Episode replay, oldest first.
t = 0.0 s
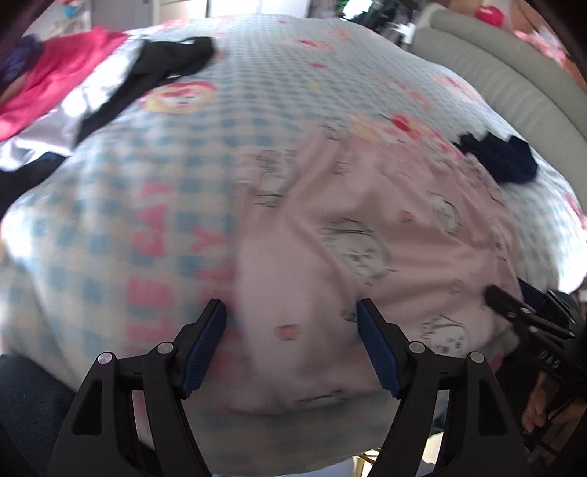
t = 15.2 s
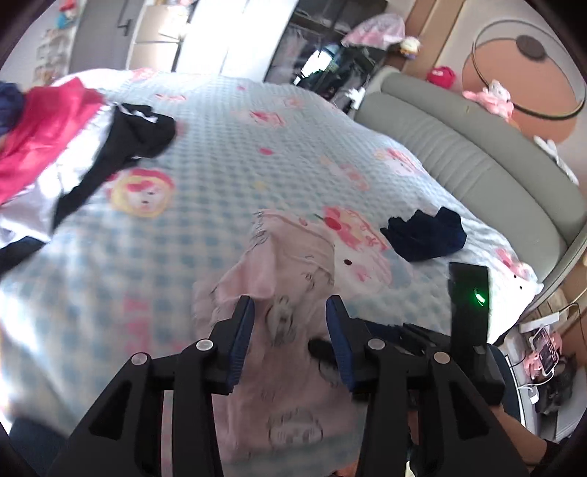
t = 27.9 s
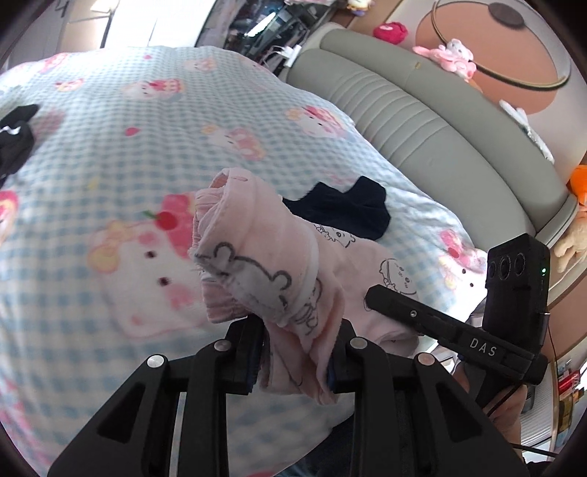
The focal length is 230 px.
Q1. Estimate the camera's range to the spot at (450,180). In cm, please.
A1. Its depth is about 55.8 centimeters.

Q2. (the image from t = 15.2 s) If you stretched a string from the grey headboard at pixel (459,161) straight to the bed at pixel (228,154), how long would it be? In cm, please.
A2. I get 91.8 centimeters.

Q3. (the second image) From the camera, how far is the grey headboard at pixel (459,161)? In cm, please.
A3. Depth: 71.9 centimeters.

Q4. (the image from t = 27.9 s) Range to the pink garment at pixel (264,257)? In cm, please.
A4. Roughly 7.9 centimeters from the viewpoint.

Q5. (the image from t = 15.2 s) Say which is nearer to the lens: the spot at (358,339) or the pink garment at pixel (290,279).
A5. The spot at (358,339) is nearer the lens.

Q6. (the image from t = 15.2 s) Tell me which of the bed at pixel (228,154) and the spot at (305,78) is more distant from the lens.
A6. It's the spot at (305,78).

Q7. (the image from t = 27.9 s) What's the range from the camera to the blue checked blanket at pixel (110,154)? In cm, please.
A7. 27.6 centimeters, roughly.

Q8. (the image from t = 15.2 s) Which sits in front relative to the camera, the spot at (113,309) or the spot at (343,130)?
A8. It looks like the spot at (113,309) is nearer.

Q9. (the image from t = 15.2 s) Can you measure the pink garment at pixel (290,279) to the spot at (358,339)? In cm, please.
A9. They're about 7.2 centimeters apart.

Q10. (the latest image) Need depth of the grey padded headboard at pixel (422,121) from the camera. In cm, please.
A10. I'd estimate 61.4 centimeters.

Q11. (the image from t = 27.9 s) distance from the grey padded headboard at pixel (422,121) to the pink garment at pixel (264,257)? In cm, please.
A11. That's roughly 84.4 centimeters.

